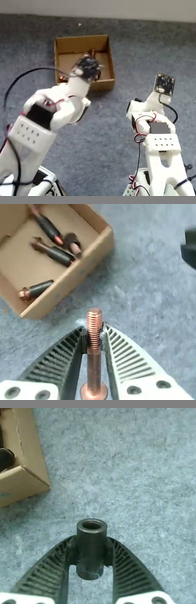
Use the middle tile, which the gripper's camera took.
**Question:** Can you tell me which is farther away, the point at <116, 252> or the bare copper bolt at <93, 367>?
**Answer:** The point at <116, 252>.

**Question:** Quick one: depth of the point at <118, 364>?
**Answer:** Around 9.2 cm.

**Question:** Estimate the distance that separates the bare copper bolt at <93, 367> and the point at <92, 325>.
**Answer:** Around 3.2 cm.

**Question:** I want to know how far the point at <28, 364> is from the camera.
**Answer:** Around 25.9 cm.

